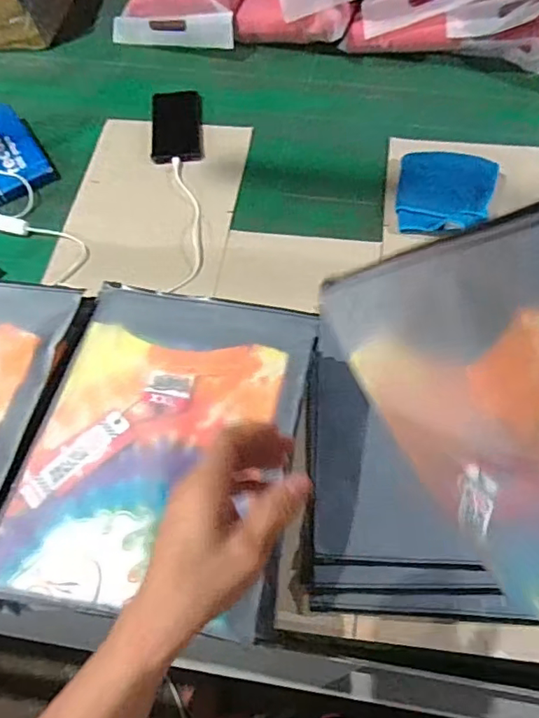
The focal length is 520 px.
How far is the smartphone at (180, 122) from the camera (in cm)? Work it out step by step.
Opposite edges: (181, 90), (181, 162)
Physical size across the view ≈ 12.2 cm
Size in the image = 162 - 90 = 72 px
Depth = focal length × physical size / size in the image = 520 × 12.2 / 72 = 88.1 cm
